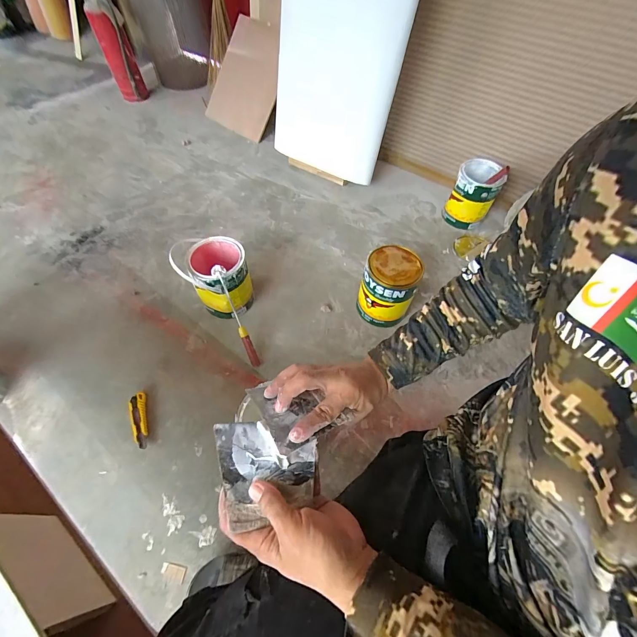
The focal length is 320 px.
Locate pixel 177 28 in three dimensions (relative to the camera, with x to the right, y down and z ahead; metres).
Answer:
(-0.799, -1.647, 1.835)

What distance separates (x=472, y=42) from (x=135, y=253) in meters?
1.39

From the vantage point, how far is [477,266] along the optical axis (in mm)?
413

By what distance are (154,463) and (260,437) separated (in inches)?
23.58

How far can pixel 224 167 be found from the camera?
145.6cm

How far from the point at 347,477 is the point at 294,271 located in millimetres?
671

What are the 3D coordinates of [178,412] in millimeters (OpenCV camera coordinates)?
(-375, 251, 864)

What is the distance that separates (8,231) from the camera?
1.15 meters

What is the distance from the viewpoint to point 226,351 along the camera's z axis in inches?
37.60

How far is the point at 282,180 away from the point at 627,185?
4.500ft

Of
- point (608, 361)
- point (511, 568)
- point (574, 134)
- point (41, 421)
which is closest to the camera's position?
point (608, 361)

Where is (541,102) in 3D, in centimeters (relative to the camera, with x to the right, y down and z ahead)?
(84.1, -81.4, 121.5)

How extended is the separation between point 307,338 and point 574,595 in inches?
31.75

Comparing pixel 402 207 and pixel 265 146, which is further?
pixel 265 146

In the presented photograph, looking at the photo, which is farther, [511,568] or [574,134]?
[574,134]

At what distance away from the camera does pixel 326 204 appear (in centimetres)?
132.8

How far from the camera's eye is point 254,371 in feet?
3.06

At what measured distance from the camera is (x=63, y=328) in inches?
38.32

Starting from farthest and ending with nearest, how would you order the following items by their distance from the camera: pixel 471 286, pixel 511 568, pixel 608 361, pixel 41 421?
pixel 41 421 → pixel 471 286 → pixel 511 568 → pixel 608 361

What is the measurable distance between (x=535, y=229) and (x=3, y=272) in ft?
4.76

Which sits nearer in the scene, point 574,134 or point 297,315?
point 297,315

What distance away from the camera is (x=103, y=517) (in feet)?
2.35

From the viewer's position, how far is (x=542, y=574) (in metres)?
0.26
